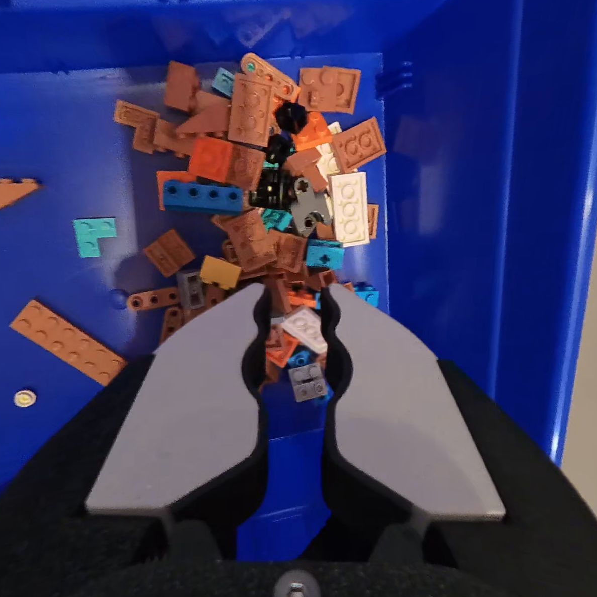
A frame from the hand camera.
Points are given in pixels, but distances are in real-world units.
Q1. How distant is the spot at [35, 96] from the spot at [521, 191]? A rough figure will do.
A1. Approximately 0.18 metres.

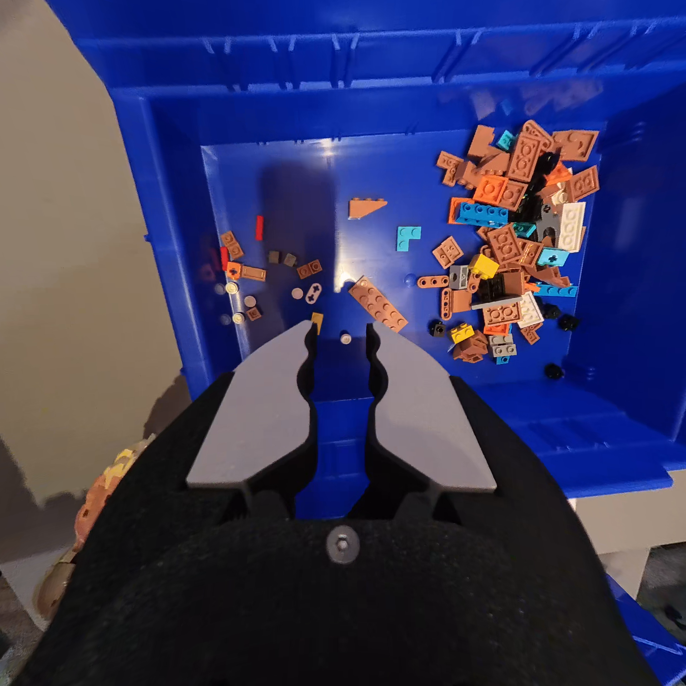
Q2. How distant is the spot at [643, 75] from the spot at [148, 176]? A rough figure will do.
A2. Approximately 0.25 metres.

